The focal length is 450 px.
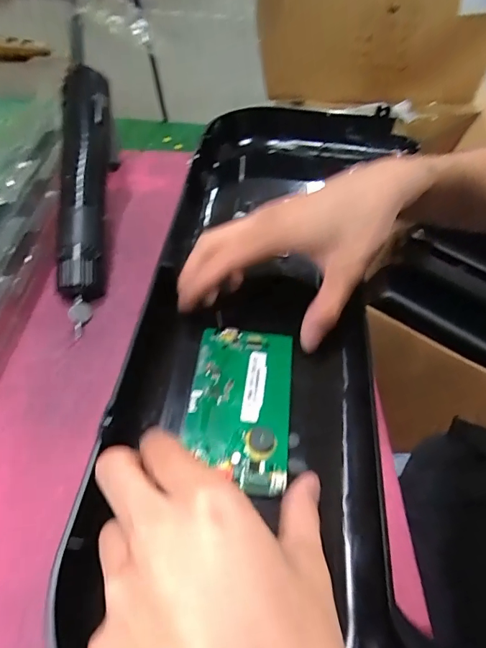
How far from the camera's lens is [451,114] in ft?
3.516

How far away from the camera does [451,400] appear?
63.2cm

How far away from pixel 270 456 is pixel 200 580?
110 millimetres

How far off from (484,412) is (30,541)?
57.9 centimetres

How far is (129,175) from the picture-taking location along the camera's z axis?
421 millimetres

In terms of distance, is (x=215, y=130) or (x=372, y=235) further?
(x=215, y=130)

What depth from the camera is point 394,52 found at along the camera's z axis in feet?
3.301

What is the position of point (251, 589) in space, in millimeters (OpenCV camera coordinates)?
(3, 84, 141)

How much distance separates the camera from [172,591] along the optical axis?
0.142 metres

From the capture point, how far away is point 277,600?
140 mm

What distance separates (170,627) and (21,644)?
0.375 feet

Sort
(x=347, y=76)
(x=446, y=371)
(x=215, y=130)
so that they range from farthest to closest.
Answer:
(x=347, y=76)
(x=446, y=371)
(x=215, y=130)

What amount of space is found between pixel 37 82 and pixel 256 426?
0.387 metres

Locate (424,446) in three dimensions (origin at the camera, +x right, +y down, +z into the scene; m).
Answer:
(0.188, 0.127, 0.465)

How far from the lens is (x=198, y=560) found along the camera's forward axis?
147mm

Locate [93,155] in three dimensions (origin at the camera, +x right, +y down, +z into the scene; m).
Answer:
(-0.122, -0.137, 0.364)

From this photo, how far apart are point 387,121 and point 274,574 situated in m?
0.429

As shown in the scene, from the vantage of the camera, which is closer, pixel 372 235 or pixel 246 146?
pixel 372 235

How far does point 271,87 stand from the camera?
3.384 feet

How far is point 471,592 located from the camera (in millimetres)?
310

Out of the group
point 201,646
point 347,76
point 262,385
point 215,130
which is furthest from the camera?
point 347,76

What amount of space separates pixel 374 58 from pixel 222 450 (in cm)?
107.7

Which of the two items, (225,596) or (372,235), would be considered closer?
(225,596)
